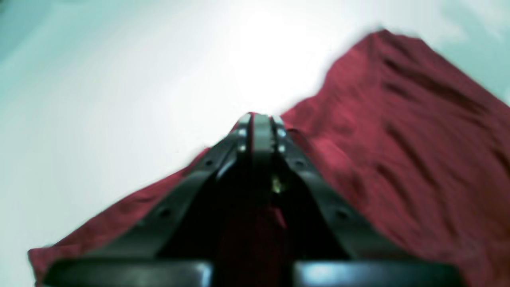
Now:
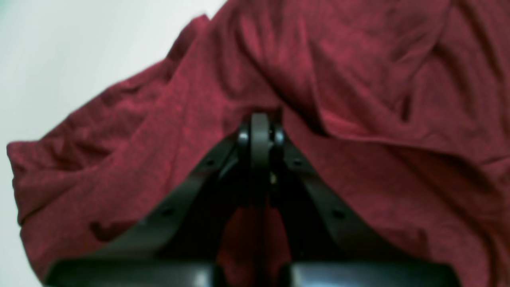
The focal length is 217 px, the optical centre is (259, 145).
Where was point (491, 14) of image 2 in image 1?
[414, 139]
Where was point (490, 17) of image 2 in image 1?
[413, 142]
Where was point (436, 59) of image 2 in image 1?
[381, 173]
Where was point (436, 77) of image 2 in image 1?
[384, 186]
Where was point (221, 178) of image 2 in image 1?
on the gripper
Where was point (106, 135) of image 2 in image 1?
hidden
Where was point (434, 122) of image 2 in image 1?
[389, 223]
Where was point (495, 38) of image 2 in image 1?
[419, 156]
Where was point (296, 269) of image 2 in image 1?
on the gripper
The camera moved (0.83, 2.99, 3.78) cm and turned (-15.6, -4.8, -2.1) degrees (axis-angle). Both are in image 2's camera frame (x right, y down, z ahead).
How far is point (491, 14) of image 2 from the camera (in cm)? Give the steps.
Match in image 1: (414, 139)
Lens distortion: too large to triangulate
Estimated depth ≈ 12.1 cm
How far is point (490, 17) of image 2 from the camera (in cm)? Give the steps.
Match in image 1: (413, 142)
Lens distortion: too large to triangulate
Estimated depth ≈ 12.1 cm
